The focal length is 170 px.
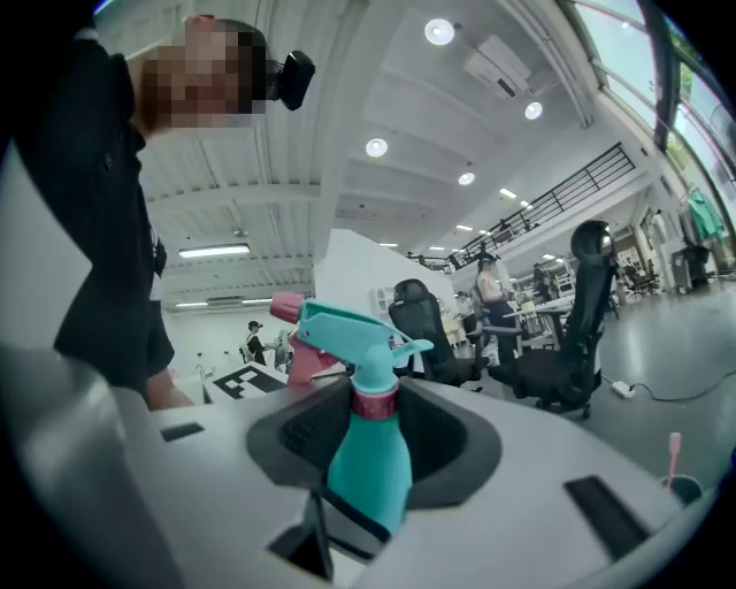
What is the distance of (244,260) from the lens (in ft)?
10.286

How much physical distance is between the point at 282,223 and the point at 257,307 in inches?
154.34

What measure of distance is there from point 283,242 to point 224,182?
1.504 m

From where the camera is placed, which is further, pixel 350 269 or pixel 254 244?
pixel 350 269

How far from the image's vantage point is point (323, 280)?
3.274 metres

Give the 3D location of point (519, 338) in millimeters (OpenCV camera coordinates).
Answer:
(1486, 464, 1451)

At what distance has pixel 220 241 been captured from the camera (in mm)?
2291

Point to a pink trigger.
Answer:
[296,344]

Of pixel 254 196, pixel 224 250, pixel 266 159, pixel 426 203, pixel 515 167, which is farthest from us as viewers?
pixel 426 203

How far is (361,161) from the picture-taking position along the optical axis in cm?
400.8

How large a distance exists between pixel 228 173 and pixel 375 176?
13.896ft

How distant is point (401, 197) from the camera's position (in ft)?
18.273

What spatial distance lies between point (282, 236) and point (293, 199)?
42.72 inches

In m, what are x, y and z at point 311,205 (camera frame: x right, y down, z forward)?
(-0.844, -1.189, 2.134)

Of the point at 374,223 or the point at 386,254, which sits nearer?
the point at 386,254

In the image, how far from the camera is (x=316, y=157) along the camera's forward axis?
1.459 meters

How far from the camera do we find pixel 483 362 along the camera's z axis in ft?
3.536

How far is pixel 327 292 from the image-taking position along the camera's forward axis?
323.0 centimetres

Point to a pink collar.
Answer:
[374, 403]
